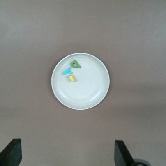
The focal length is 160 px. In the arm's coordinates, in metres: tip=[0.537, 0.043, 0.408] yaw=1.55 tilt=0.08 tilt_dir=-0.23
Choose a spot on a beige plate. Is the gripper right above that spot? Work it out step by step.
Beige plate: pixel (87, 93)
Spot straight below the gripper: (77, 80)
Gap right in the image ≈ 0.034 m
Gap up in the image ≈ -0.049 m
Image right, in the arm's axes = (cos(yaw), sin(yaw)) = (cos(1.55), sin(1.55)) = (0.021, 1.000)
Image up, in the arm's axes = (-sin(yaw), cos(yaw)) = (-1.000, 0.021)
Move = gap right × image right + gap up × image up = 0.034 × (0.021, 1.000) + (-0.049) × (-1.000, 0.021) = (0.050, 0.033) m
Goal = tip + move = (0.537, 0.043) + (0.050, 0.033) = (0.587, 0.076) m
Distance to move = √(0.050² + 0.033²) = 0.060 m
Lined up (within 0.02 m)? 0.060 ≥ 0.02, so no
